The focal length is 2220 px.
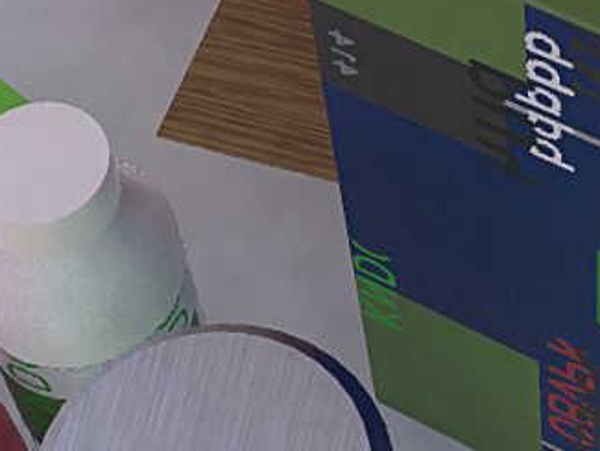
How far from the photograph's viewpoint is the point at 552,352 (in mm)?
462

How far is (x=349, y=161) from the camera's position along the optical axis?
17.56 inches

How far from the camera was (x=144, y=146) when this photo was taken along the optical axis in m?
0.58

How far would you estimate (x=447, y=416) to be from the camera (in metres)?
0.52

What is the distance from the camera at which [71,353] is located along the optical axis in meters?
0.47

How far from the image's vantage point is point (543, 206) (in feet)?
1.36
